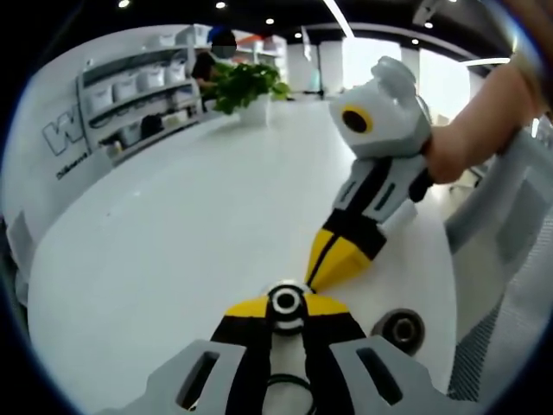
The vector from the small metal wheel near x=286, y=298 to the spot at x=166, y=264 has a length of 5.7 in.
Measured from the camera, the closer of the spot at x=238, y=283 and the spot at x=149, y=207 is the spot at x=238, y=283.
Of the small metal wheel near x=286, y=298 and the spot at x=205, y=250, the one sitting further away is the spot at x=205, y=250.
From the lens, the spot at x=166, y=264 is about 6.9 in away.
